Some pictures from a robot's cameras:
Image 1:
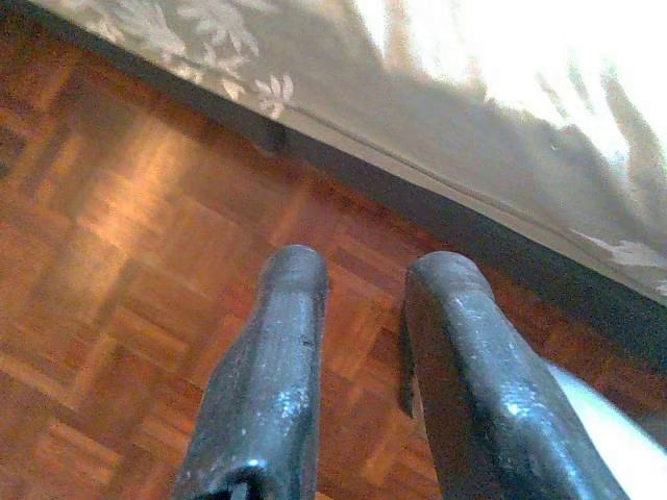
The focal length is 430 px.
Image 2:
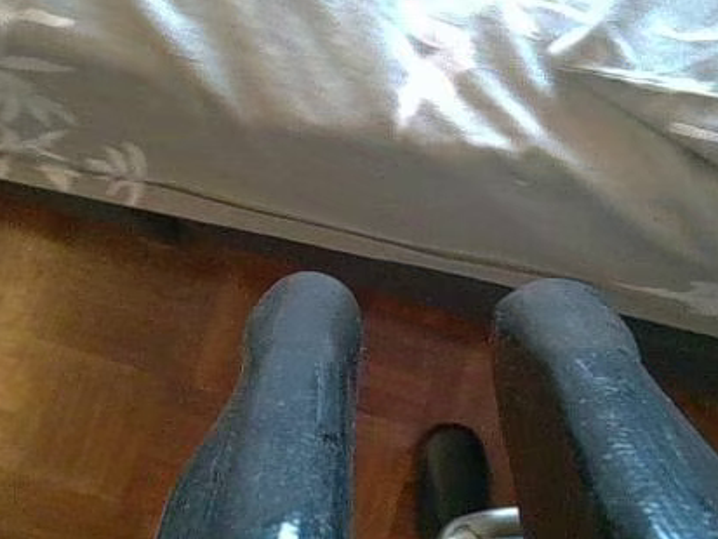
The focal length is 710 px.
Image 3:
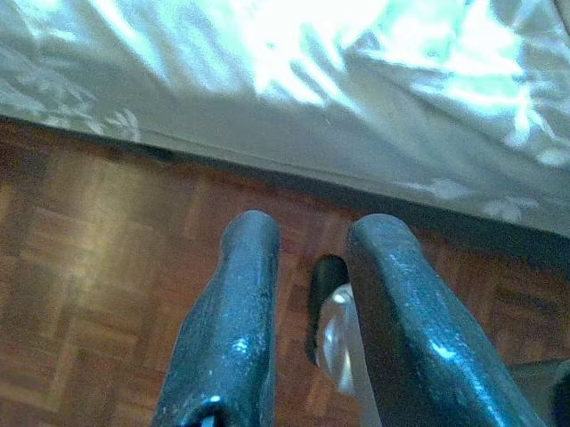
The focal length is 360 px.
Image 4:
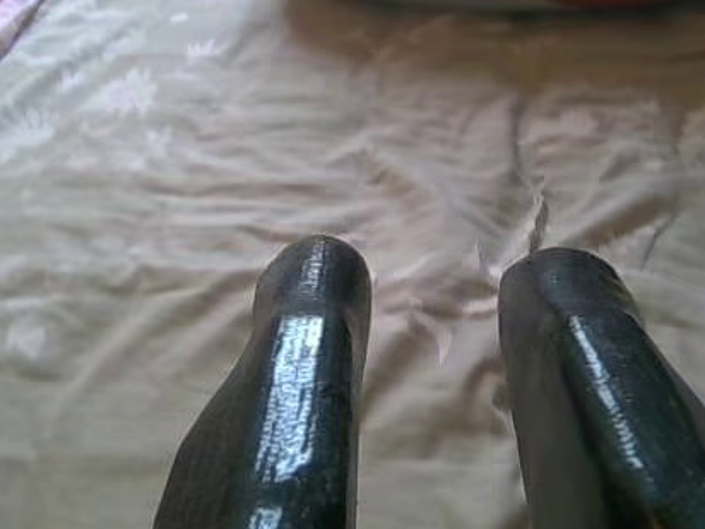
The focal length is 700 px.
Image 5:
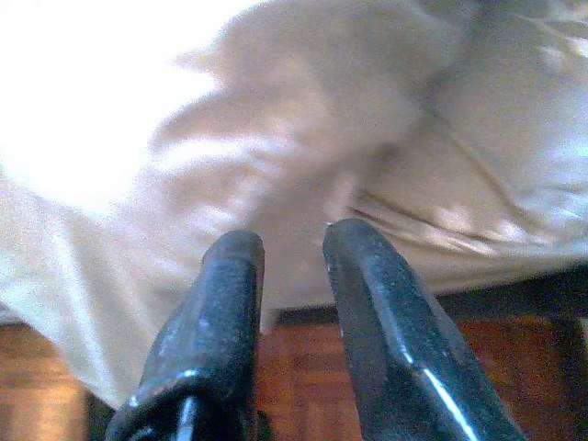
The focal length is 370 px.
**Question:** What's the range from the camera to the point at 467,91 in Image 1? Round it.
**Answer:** about 29cm

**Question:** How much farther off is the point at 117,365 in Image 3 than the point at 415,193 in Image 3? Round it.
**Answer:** about 28cm

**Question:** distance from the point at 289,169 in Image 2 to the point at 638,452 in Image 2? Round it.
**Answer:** about 30cm

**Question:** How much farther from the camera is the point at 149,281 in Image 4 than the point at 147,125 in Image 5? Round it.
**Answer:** 36cm

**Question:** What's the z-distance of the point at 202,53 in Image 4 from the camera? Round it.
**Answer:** about 73cm

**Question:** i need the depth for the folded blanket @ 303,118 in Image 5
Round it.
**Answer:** about 15cm

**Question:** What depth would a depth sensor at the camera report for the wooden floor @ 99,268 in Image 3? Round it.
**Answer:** about 66cm

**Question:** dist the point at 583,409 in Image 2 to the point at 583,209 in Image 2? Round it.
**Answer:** about 26cm

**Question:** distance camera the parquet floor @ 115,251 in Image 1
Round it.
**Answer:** about 67cm

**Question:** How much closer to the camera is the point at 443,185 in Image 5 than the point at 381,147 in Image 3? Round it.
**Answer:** 11cm

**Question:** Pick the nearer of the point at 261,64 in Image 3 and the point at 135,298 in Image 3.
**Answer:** the point at 261,64 in Image 3

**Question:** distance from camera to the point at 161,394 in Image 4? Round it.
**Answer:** about 43cm

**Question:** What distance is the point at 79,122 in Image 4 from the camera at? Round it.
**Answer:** about 66cm

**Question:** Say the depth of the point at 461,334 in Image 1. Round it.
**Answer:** about 7cm

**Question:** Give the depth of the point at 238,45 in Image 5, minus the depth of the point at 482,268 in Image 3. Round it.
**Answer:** -54cm

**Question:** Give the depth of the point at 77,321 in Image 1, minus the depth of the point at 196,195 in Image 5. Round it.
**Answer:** 53cm

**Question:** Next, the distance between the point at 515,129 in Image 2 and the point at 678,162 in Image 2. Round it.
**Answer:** about 7cm

